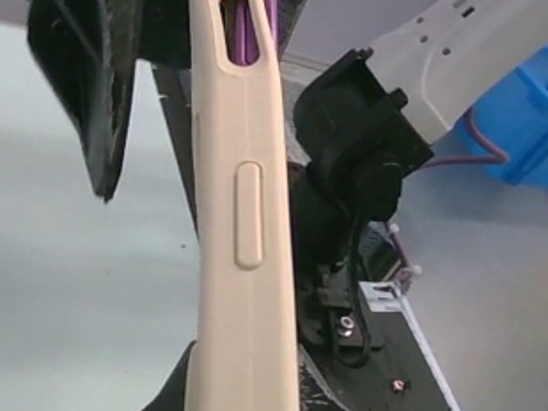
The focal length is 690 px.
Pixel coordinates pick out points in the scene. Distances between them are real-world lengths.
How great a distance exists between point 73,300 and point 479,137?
42.0cm

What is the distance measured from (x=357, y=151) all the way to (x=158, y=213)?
156mm

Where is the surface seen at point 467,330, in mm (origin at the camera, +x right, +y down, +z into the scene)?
(157, 102, 560)

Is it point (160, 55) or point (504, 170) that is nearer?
point (160, 55)

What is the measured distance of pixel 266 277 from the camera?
76 millimetres

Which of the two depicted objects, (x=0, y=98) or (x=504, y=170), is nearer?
(x=0, y=98)

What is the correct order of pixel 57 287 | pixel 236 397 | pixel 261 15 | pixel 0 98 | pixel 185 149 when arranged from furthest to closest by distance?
pixel 185 149, pixel 0 98, pixel 57 287, pixel 261 15, pixel 236 397

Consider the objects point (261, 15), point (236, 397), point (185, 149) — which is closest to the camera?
point (236, 397)

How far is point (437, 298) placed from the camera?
57.6cm

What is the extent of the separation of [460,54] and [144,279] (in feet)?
0.79

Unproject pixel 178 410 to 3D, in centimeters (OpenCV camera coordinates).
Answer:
(-1.4, 3.0, 9.7)

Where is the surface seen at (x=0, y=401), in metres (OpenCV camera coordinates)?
(-0.139, 0.099, 0.340)

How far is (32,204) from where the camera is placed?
1.489 feet

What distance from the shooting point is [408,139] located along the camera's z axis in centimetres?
44.2

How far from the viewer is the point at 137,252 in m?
0.47

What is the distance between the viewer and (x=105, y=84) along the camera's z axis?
0.19 m

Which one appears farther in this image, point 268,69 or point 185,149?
point 185,149

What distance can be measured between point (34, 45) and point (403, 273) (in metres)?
0.40

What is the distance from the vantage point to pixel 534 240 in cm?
73.3

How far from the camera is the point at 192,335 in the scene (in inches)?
17.00

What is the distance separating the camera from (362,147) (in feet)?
1.44

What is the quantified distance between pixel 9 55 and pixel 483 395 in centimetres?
45.9

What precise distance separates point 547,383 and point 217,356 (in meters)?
0.55
